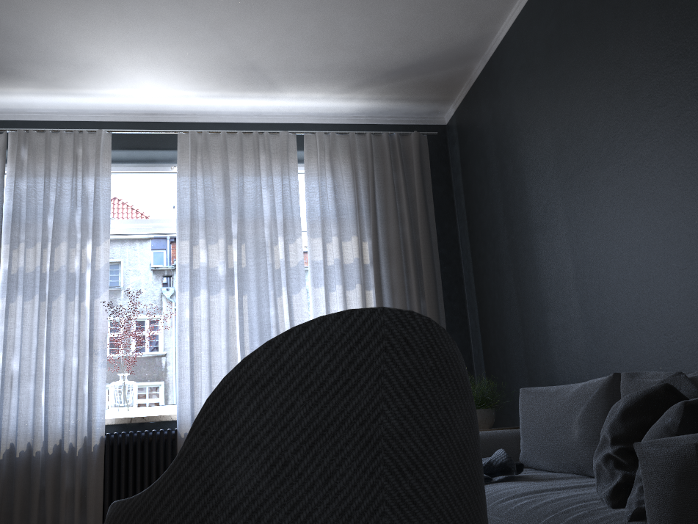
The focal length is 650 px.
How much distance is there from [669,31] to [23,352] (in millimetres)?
3863

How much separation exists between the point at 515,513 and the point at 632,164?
161cm

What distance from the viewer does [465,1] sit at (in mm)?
3761

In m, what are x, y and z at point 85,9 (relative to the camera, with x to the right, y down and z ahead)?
(-1.45, -1.39, 3.60)

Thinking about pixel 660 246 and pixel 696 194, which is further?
pixel 660 246

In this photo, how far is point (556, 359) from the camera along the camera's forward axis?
347 cm

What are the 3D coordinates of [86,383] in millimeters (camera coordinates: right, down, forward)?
(-1651, 763, 4082)

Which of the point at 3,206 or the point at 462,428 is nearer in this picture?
the point at 462,428

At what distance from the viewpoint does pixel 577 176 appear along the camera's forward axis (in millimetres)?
3221

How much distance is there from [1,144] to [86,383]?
5.67ft

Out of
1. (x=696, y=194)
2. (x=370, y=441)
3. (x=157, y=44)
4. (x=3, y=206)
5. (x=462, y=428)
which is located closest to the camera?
(x=370, y=441)

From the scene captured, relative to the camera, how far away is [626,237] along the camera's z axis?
9.28 feet

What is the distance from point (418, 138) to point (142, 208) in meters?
2.11

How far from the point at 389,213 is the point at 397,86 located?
906mm

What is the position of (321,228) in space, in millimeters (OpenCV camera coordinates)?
(-190, -233, 4549)

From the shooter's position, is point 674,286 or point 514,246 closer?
point 674,286

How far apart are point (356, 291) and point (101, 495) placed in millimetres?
2050

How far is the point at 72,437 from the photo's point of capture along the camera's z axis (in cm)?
397

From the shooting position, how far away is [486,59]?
14.1ft

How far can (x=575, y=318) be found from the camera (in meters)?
3.28

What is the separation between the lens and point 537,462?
112 inches

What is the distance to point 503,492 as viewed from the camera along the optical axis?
223 cm

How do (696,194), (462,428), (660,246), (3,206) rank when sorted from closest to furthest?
(462,428) → (696,194) → (660,246) → (3,206)
